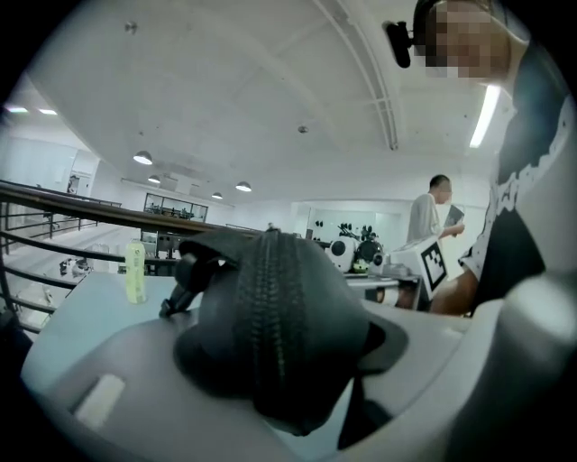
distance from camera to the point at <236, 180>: 615 cm.
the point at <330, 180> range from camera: 376 cm.
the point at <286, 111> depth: 243 cm.
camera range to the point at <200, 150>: 382 cm.
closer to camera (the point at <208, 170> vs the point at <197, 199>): The point at <208, 170>.
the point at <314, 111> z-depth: 234 cm.
